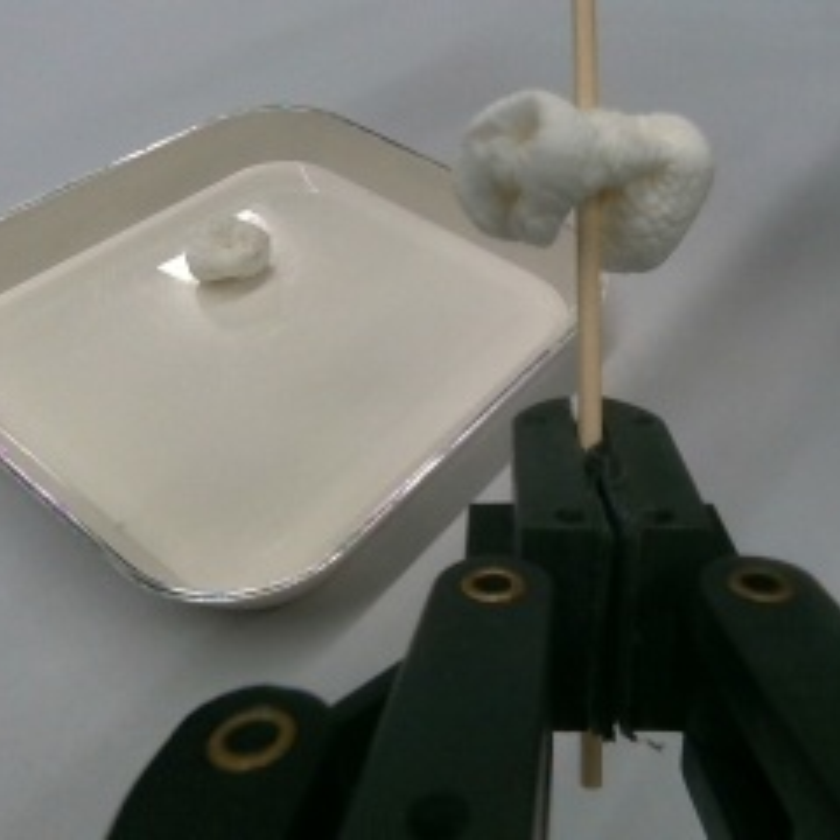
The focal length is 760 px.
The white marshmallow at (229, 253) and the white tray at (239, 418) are 53 millimeters apart.
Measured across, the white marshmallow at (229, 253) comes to 22 millimeters.
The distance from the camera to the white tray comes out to 190 millimeters.
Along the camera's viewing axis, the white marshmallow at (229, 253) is 213 millimeters out.
